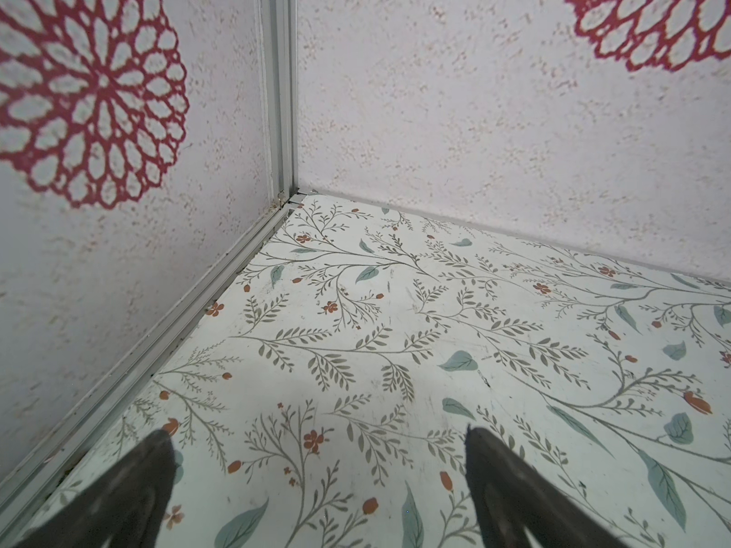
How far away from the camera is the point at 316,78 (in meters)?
0.40

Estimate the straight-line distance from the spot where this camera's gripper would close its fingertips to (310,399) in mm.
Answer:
136

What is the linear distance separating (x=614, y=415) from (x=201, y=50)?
452 mm

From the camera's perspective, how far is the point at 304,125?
1.453ft

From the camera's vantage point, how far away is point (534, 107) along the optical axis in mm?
375

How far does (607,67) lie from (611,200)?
0.14 m

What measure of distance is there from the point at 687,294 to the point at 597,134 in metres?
0.18

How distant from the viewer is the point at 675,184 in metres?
0.39

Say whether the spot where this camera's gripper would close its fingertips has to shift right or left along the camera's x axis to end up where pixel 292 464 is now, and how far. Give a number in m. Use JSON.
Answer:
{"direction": "left", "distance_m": 0.033}

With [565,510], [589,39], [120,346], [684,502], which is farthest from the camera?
[589,39]

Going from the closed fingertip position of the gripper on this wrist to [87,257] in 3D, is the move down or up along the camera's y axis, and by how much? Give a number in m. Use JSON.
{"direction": "up", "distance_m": 0.062}

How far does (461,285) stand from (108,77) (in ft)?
1.14

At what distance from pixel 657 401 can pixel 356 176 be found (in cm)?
38.5

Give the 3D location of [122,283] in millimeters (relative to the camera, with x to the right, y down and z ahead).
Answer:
(-220, 8, 251)

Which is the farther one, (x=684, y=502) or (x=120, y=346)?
(x=120, y=346)

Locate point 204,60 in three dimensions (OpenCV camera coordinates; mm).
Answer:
(-161, -199, 285)

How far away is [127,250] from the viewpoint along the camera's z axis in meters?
0.25

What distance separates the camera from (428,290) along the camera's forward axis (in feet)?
1.06

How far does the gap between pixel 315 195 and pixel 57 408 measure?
14.10 inches

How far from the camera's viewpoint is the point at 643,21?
32.1cm

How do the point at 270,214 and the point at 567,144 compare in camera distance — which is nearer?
the point at 567,144

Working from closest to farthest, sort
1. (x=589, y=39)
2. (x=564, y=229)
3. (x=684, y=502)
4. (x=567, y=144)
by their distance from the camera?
(x=684, y=502), (x=589, y=39), (x=567, y=144), (x=564, y=229)

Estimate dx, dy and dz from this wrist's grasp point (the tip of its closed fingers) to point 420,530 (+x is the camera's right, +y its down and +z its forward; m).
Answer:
(0.043, 0.084, 0.085)

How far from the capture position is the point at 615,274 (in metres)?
0.38

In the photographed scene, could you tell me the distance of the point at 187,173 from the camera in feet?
0.98

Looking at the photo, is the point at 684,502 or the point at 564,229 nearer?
the point at 684,502

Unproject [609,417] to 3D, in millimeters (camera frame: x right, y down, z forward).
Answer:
(173, 97, 250)
